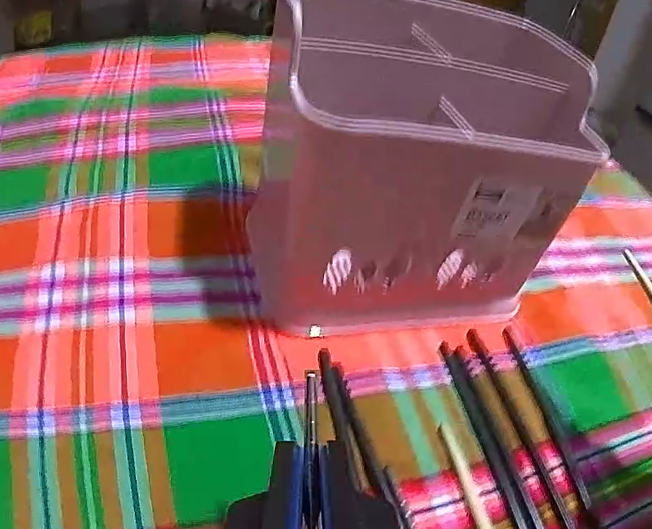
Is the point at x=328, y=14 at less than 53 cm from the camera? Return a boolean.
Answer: true
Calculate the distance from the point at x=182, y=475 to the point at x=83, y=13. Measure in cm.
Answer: It comes to 151 cm.
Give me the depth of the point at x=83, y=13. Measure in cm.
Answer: Depth: 124 cm.
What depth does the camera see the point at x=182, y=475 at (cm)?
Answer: It's 17 cm away.
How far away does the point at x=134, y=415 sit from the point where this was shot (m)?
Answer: About 0.19 m from the camera.
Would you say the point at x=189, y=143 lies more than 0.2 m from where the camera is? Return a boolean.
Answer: true
